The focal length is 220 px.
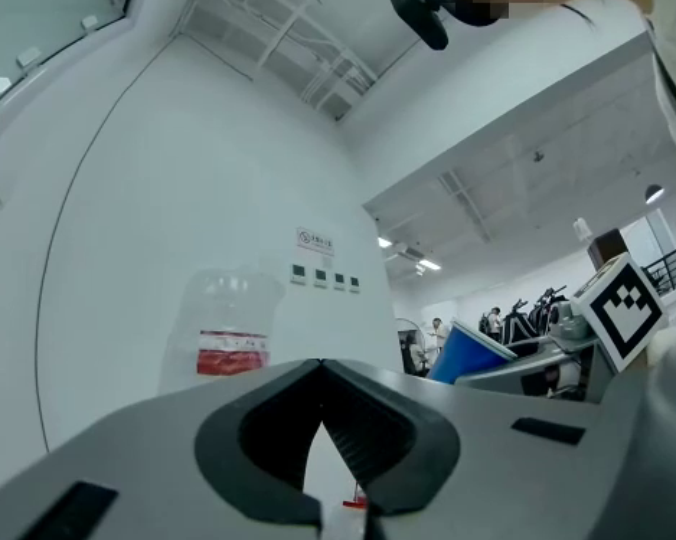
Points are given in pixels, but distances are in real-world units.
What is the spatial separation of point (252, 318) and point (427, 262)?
217.61 inches

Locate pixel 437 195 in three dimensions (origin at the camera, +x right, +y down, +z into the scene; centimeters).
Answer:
(183.3, -134.8, 365.5)

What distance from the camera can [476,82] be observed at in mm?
1117

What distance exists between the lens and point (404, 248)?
4.709m

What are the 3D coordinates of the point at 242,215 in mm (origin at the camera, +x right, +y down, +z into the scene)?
(-425, -242, 898)

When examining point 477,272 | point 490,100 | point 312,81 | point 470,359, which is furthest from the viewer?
point 477,272

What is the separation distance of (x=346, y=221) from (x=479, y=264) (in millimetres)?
5313

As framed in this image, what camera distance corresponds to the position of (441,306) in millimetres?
5818

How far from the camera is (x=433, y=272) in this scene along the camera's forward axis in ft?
19.920

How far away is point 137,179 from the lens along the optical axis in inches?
22.91

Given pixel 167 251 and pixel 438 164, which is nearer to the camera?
pixel 167 251

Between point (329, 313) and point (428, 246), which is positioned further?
point (428, 246)

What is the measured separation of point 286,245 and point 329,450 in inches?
37.30

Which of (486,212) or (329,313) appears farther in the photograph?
(486,212)

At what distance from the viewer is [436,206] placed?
394.2 centimetres

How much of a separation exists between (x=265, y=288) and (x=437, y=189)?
3823 millimetres

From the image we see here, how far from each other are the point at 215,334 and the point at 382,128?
202.6cm

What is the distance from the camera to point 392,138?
1.633 meters

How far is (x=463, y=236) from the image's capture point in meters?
4.992

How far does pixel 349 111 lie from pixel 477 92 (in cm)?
135.3

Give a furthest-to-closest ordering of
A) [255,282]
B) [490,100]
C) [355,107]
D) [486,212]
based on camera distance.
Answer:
[486,212], [355,107], [490,100], [255,282]

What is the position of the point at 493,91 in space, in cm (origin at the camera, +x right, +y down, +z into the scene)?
(109.5, -120.1, 103.3)

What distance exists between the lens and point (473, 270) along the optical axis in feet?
17.600
